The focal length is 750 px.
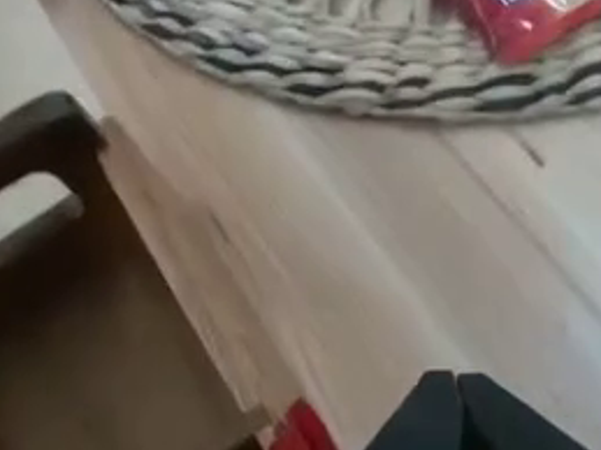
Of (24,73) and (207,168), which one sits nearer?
(207,168)

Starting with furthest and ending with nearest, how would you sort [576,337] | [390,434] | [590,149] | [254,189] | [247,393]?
[254,189] > [590,149] > [576,337] > [247,393] > [390,434]

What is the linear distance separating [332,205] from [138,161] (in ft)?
0.194

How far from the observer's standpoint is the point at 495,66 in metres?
0.214

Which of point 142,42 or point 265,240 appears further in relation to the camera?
point 142,42

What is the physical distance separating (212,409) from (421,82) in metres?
0.108

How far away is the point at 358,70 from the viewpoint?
0.224 m

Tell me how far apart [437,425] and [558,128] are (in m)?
0.144

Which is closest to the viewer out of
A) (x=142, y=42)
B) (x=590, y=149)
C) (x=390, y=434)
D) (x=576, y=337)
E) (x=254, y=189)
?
(x=390, y=434)

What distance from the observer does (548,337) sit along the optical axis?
7.20 inches

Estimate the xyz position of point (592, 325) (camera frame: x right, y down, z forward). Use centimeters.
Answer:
(7.3, 2.5, 18.1)

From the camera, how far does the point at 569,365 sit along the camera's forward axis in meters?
0.179

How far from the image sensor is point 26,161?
170 millimetres

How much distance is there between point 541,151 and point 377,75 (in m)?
0.053

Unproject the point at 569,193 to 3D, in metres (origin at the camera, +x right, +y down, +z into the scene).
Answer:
(0.073, -0.008, 0.198)

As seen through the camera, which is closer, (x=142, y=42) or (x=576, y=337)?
(x=576, y=337)

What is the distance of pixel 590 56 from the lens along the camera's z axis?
0.679 feet

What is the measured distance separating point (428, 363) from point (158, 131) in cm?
11.1

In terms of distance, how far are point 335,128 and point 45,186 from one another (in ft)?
0.297

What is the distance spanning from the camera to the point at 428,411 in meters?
0.088

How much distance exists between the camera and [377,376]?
0.622 ft

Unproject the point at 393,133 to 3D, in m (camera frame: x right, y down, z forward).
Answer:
(0.027, -0.026, 0.220)

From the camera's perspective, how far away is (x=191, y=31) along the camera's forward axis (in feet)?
0.810
